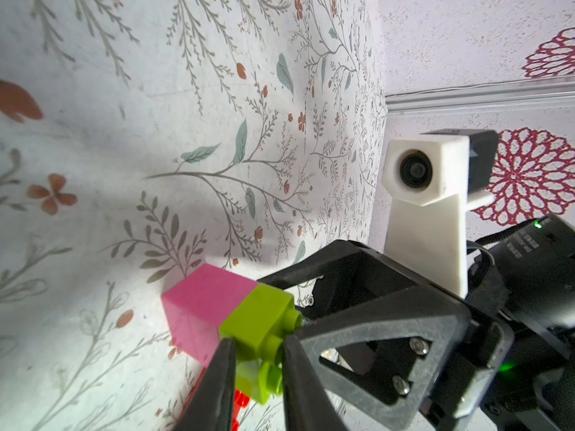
Comparing the point at 137,218 with the point at 202,269, the nearer to the camera is the point at 137,218.
Of the point at 441,65 and the point at 229,327, the more remote from the camera is the point at 441,65.
The distance between the lens and the point at 219,339 is 4 in.
Between the point at 23,66 and the point at 191,198, the one more in the foreground is the point at 23,66.
Measured in 3D, the distance from the point at 441,65 to the point at 202,269 is 26 in.
A straight line from the point at 23,66 to the point at 191,198 would be 3 in long.
